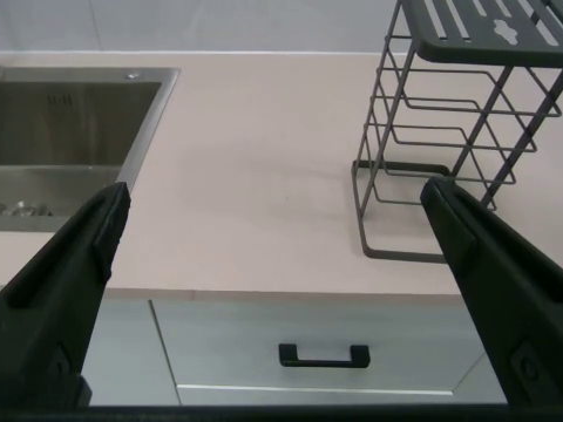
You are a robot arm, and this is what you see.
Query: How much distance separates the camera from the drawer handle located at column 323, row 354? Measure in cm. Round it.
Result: 46
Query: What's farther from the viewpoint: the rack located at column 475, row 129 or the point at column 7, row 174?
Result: point at column 7, row 174
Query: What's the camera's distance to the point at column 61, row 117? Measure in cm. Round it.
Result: 68
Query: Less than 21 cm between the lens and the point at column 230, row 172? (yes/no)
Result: No
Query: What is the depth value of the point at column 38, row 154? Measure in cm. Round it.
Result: 71
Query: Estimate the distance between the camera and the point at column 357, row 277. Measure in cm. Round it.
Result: 37
